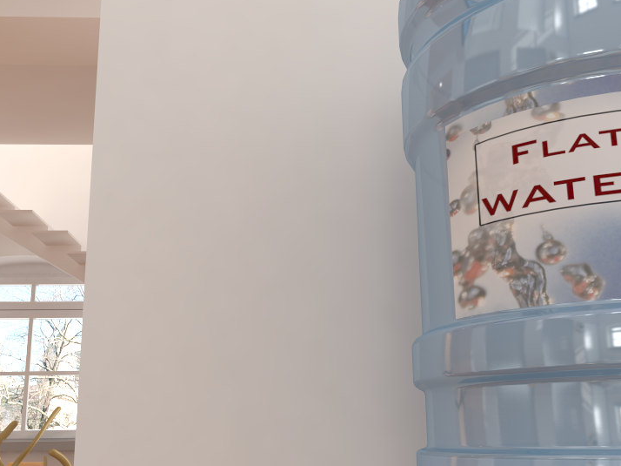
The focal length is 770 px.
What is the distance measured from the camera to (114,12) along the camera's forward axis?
1.03 meters

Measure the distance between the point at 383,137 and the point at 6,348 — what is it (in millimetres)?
9173

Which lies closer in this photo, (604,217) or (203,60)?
(604,217)

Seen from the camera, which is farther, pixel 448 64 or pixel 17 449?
pixel 17 449

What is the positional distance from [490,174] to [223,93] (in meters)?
0.49

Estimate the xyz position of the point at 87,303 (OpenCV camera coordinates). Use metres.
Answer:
(-0.27, 0.09, 0.93)

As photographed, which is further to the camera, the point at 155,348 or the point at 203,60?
the point at 203,60

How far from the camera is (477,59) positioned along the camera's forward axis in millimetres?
625

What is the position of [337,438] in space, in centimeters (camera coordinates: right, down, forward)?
(3, 24, 90)

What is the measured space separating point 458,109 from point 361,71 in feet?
1.31

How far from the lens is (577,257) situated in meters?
0.55

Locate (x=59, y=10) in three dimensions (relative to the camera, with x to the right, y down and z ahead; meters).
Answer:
(-1.20, -1.06, 3.73)

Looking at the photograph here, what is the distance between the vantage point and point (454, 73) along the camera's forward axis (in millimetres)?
644

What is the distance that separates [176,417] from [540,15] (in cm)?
60

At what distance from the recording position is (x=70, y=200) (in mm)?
7570

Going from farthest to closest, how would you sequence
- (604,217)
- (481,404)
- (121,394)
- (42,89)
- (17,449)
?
(17,449)
(42,89)
(121,394)
(481,404)
(604,217)

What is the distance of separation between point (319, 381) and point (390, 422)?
0.32 feet

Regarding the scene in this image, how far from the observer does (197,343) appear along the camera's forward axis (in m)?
0.93

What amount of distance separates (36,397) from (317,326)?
9.00 meters

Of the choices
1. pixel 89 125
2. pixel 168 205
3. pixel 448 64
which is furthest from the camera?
pixel 89 125

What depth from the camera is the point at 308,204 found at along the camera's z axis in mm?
976

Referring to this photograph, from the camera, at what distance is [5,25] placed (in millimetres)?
3791

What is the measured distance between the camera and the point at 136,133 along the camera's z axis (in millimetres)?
990
